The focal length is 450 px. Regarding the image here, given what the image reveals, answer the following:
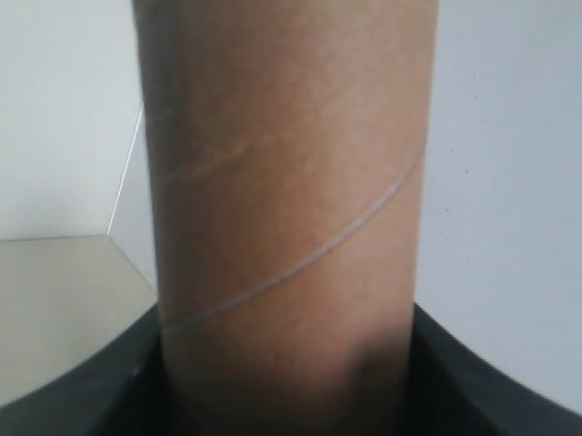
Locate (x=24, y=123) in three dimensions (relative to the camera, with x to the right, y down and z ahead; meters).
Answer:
(-0.481, -0.139, 0.821)

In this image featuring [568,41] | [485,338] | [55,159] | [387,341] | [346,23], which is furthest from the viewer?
[55,159]

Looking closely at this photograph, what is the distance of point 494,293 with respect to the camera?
492mm

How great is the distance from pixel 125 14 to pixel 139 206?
39.5cm

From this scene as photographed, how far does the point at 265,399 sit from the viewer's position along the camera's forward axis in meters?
0.076

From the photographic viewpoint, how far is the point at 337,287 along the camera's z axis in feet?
0.238

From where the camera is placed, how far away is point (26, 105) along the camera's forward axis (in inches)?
31.81

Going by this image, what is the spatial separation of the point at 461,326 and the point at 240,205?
513mm

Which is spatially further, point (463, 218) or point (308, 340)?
point (463, 218)

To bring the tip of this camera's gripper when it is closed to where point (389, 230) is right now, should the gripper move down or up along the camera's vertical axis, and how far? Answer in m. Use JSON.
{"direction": "up", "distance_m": 0.027}

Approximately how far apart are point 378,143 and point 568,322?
47.5 centimetres

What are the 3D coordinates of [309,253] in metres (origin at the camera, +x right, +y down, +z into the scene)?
(0.003, 0.008, 0.070)

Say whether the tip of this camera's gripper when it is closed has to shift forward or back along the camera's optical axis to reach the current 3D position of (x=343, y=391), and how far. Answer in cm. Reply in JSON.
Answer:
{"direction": "back", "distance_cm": 4.2}

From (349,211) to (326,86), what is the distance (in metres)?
0.019

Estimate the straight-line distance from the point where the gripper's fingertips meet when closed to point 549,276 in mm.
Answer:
430

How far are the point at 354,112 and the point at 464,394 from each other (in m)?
0.047

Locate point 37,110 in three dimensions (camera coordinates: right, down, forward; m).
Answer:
(-0.459, -0.163, 0.825)

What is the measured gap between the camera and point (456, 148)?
1.713ft

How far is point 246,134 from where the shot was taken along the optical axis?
65 millimetres

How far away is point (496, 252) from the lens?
49.2cm

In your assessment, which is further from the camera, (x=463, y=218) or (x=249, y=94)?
(x=463, y=218)

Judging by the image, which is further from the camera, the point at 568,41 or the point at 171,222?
the point at 568,41

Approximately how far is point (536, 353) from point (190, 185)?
1.650 feet

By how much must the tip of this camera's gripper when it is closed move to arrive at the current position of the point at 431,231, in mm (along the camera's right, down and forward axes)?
(172, 6, 421)

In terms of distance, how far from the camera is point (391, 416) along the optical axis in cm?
8.9

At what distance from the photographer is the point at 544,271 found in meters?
0.460

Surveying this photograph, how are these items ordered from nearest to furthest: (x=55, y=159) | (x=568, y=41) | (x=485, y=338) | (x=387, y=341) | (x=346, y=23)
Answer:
(x=346, y=23) → (x=387, y=341) → (x=568, y=41) → (x=485, y=338) → (x=55, y=159)
